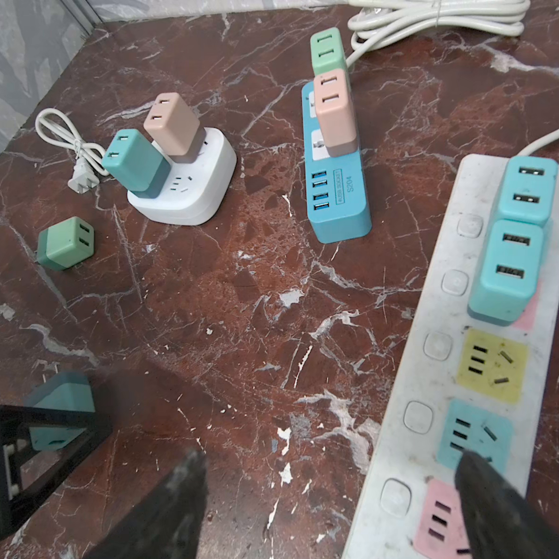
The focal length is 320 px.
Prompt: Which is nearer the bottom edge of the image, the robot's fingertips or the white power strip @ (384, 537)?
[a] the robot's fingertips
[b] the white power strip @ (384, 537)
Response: b

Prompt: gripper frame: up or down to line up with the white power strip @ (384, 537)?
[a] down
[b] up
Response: a

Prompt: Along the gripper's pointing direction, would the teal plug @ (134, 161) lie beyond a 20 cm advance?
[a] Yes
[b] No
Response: a

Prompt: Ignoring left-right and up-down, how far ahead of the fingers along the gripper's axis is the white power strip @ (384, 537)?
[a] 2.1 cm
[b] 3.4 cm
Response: b

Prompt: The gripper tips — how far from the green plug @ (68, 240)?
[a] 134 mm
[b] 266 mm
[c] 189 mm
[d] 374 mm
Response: d

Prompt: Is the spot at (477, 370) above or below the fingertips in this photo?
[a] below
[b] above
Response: b

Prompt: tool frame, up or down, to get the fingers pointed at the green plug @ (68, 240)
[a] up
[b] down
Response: b

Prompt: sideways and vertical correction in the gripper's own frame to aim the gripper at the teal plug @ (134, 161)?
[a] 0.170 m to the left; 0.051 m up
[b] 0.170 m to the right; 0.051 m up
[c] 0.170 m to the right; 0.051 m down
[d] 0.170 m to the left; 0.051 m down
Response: a

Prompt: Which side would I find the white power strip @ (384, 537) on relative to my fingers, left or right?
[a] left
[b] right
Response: b

